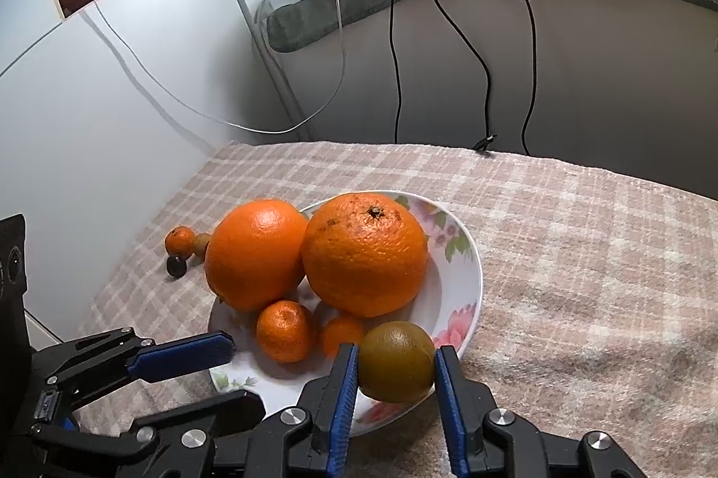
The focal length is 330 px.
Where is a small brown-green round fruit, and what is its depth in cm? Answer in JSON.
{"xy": [395, 354], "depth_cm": 11.0}
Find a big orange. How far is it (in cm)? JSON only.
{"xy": [365, 255], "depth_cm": 16.0}
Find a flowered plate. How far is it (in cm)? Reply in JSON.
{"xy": [445, 306], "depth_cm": 17.3}
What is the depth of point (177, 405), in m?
0.191
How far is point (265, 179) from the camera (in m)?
0.372
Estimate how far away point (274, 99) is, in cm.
56.5
